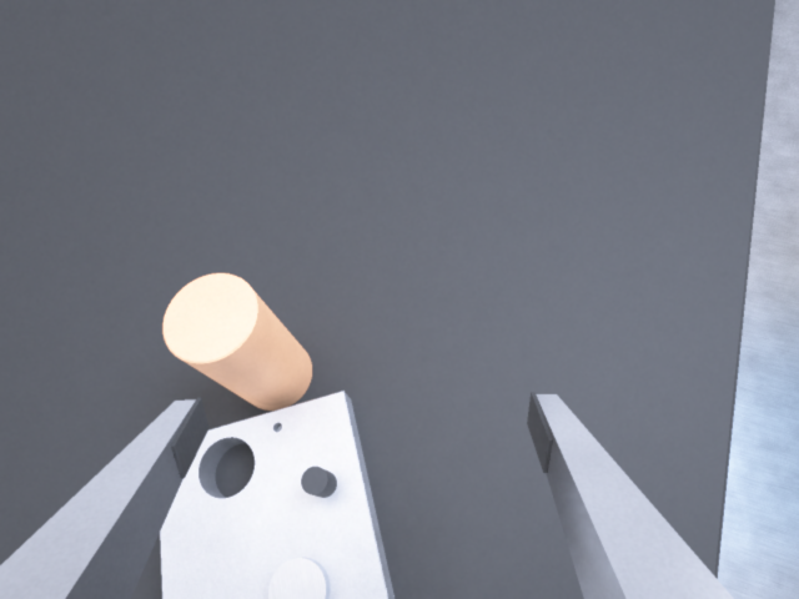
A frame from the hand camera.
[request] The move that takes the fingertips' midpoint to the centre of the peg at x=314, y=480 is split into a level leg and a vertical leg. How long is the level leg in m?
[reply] 0.04 m
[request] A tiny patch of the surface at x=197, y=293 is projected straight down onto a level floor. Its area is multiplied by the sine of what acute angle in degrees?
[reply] 90 deg
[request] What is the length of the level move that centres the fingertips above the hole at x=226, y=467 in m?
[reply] 0.08 m
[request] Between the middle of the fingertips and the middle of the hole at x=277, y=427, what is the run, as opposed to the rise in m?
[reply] 0.06 m
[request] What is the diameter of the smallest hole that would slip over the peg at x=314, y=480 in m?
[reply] 0.01 m
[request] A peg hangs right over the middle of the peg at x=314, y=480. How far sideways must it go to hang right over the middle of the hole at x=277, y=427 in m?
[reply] 0.03 m
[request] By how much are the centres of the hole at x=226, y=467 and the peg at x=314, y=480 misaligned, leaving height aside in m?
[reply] 0.05 m
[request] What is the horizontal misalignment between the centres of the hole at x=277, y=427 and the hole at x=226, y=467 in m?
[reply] 0.03 m
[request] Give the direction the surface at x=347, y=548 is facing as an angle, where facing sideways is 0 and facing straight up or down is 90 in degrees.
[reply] 90 deg
